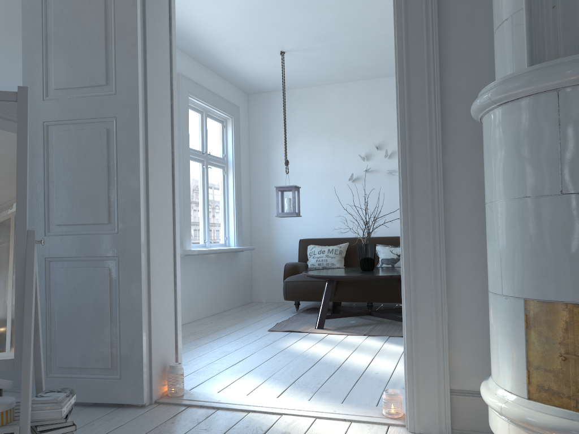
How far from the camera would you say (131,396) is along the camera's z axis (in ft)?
8.31

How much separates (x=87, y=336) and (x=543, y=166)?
2229 mm

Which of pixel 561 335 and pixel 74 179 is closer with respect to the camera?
pixel 561 335

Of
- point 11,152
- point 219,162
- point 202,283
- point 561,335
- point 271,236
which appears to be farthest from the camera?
point 271,236

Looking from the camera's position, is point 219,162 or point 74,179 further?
point 219,162

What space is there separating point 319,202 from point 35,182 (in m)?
4.18

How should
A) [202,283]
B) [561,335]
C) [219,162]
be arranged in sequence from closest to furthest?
[561,335] < [202,283] < [219,162]

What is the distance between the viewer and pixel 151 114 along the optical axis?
8.74ft

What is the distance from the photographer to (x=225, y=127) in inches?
244

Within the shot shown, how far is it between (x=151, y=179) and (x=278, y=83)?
4.09m

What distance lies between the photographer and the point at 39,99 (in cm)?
266

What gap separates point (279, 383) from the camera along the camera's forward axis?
291 centimetres

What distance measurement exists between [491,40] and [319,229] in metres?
4.45

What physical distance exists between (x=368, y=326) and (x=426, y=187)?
109 inches

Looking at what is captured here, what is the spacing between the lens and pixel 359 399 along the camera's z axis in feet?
8.50

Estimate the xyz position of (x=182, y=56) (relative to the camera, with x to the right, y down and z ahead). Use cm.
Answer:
(-111, -176, 521)

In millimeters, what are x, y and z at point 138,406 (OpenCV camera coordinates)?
(-775, 922, 2570)

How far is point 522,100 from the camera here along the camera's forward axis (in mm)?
1568

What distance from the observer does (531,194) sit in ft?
5.07

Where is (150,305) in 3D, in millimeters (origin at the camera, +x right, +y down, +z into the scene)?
(-722, 412, 2607)

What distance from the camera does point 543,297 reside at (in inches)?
59.6

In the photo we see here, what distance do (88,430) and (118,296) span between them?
64 centimetres

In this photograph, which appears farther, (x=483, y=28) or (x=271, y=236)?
(x=271, y=236)
